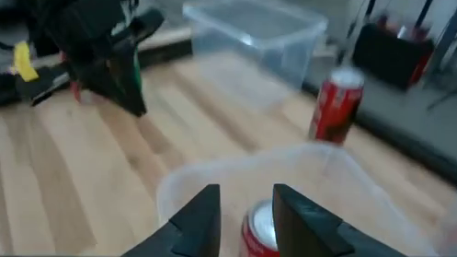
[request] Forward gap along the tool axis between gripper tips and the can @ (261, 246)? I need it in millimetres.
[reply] 103 mm forward.
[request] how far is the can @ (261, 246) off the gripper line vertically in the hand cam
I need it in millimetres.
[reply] Moving 107 mm down aligns it.
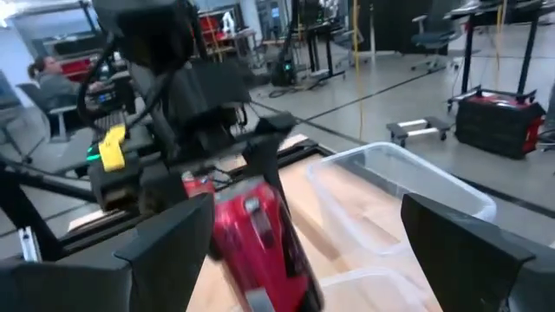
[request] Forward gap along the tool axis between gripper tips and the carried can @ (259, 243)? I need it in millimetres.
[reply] 76 mm forward.
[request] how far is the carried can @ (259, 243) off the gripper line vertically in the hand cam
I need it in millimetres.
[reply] Moving 76 mm down aligns it.
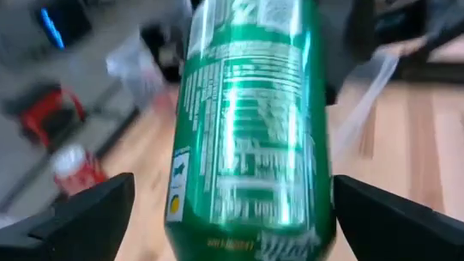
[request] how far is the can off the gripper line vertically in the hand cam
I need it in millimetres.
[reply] Moving 25 mm up aligns it.
